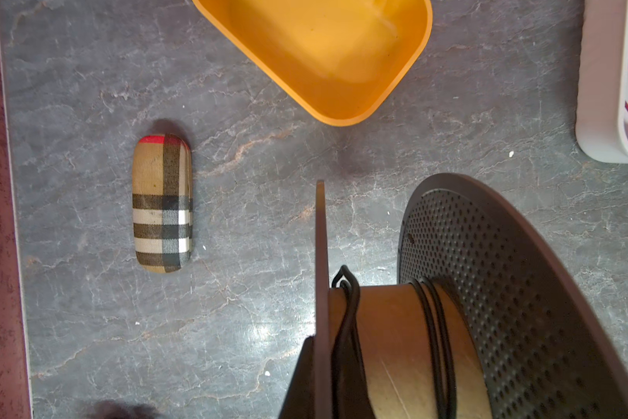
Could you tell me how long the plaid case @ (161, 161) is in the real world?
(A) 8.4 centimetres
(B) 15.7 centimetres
(B) 15.7 centimetres

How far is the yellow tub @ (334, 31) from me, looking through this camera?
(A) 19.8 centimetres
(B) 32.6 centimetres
(B) 32.6 centimetres

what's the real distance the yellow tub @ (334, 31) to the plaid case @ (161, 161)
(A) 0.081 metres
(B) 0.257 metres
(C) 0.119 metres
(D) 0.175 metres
(B) 0.257 metres

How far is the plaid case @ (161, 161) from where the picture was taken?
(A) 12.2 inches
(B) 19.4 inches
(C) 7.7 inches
(A) 12.2 inches

